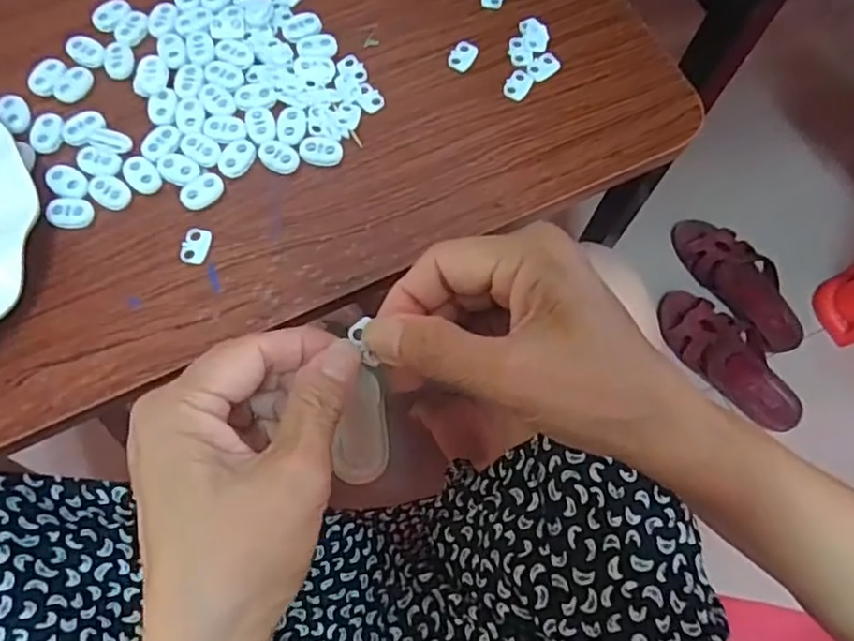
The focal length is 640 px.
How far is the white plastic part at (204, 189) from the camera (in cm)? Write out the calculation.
Edge pixels: (182, 204), (222, 179)
Actual size ≈ 2.5 cm
Apparent size = sqrt((222 - 182)^2 + (204 - 179)^2) = 47 px
Depth = focal length * actual size / apparent size = 640 * 2.5 / 47 = 34.0 cm
